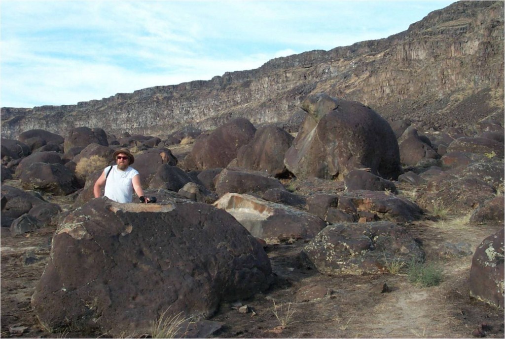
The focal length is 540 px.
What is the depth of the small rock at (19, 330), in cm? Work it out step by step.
Edge pixels: (8, 330), (28, 329)
Actual size ≈ 15.7 cm
Size in the image = √((28 - 8)² + (330 - 329)²) = 20 px
Distance from the camera = focal length × actual size / size in the image = 540 × 15.7 / 20 = 423.9 cm
